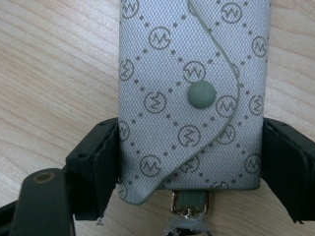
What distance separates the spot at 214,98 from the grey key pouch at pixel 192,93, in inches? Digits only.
0.3
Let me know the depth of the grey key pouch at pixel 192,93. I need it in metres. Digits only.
0.069
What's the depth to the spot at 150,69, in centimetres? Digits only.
7.1
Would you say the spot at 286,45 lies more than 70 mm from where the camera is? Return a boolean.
True
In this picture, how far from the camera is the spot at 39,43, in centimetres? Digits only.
10.8
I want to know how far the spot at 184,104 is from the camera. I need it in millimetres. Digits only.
71
